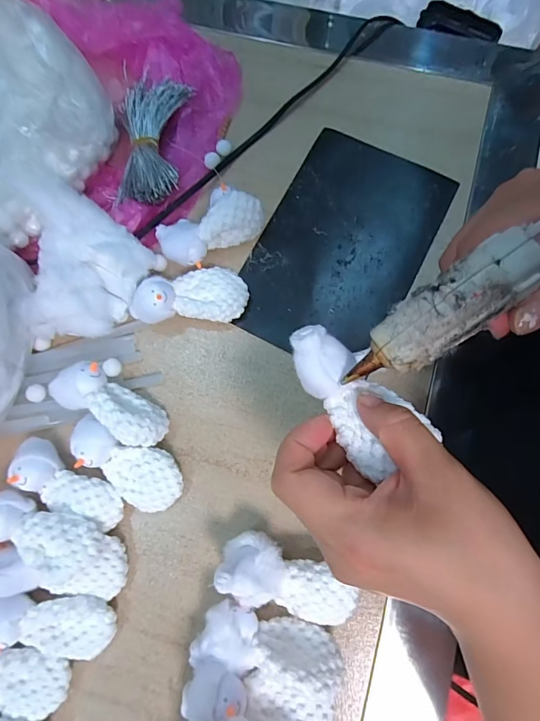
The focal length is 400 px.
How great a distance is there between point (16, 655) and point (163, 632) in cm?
9.0

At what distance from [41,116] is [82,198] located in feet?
0.18

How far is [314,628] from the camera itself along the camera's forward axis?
0.843 ft

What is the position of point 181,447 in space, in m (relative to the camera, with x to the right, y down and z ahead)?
(-0.066, 0.065, 0.297)

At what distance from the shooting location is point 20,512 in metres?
0.26

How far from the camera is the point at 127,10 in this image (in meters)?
0.36

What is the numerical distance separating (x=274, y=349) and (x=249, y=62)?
279 millimetres

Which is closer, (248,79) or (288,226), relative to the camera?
(288,226)

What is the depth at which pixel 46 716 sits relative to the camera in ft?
0.82

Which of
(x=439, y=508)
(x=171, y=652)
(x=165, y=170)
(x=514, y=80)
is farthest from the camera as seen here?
(x=514, y=80)

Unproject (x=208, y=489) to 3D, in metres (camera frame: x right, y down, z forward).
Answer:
(-0.044, 0.093, 0.291)

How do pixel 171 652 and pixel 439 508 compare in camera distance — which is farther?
pixel 171 652

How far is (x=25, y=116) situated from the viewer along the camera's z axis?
0.821 ft

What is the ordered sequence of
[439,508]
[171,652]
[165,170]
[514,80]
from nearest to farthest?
1. [439,508]
2. [171,652]
3. [165,170]
4. [514,80]

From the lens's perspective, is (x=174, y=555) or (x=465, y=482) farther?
(x=174, y=555)

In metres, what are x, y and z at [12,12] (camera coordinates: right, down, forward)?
(-0.181, -0.244, 0.281)

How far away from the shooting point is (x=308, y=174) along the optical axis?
34.6cm

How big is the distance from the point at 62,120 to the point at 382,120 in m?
0.26

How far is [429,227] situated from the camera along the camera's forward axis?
1.084 feet

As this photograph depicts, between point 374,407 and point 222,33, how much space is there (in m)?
0.39

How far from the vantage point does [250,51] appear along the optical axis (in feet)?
1.24

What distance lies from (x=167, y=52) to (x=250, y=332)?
263 millimetres

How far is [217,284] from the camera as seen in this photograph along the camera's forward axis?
30.5 cm
